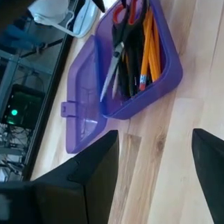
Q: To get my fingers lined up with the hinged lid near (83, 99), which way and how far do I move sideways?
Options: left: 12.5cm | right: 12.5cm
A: left: 12.5cm
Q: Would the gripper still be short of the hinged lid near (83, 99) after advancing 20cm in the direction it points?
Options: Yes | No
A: Yes
